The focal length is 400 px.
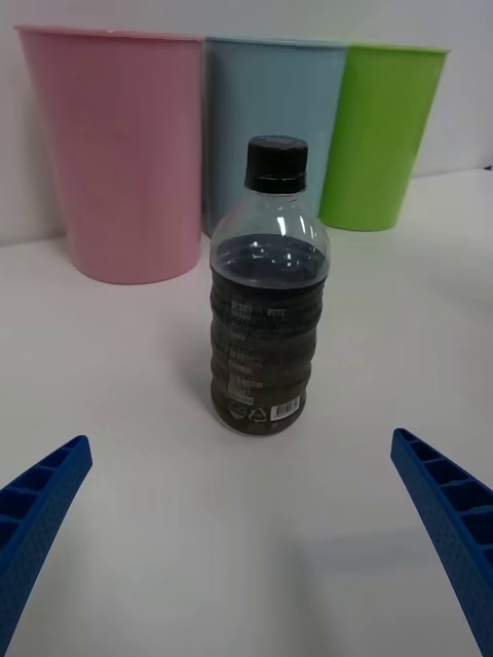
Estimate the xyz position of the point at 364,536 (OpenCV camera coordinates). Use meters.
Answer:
(0.066, 0.115, 0.223)

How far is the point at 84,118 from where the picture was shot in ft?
1.113

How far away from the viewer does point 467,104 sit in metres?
0.777

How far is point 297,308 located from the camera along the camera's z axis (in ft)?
0.726

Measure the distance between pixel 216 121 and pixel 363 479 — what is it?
0.394 metres

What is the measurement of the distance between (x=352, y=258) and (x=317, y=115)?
0.569 feet

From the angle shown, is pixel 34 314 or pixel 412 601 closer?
pixel 412 601

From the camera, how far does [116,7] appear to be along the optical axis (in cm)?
42.8

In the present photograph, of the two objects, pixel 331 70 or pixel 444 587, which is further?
pixel 331 70

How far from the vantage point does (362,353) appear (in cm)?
35.6

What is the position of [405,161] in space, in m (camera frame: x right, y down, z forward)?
(0.217, -0.229, 0.544)

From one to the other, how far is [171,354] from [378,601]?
22.8cm

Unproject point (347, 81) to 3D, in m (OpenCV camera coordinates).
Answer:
(0.125, -0.303, 0.486)

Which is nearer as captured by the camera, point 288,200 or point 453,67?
point 288,200

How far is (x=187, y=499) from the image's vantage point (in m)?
0.238

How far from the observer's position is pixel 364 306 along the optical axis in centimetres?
42.3

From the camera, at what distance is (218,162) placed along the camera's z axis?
47.1 centimetres

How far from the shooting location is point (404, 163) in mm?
544

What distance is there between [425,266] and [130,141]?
1.223ft

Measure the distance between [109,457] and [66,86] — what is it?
0.966 ft

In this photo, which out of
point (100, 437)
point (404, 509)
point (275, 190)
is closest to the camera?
point (275, 190)

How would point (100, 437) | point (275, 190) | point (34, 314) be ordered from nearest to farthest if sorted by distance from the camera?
point (275, 190), point (100, 437), point (34, 314)

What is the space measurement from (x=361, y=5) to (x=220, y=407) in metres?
0.607
